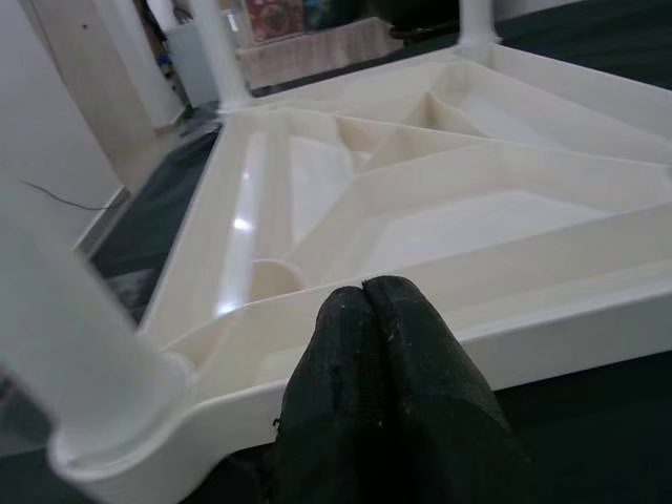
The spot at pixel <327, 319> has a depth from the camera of 8.0 cm.
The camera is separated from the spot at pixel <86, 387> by 15.0 cm.
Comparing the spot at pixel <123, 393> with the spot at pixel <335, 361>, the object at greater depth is the spot at pixel <123, 393>.
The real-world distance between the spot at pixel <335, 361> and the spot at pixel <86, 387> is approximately 12.4 cm.
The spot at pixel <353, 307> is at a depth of 8.1 cm.
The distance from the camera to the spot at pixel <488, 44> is 53.8 cm.
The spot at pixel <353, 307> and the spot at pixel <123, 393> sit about 12.2 cm from each other.
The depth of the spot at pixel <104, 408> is 15.6 cm.
